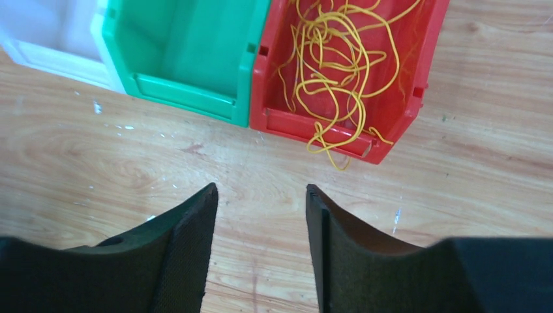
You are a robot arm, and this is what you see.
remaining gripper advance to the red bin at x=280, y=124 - 95mm
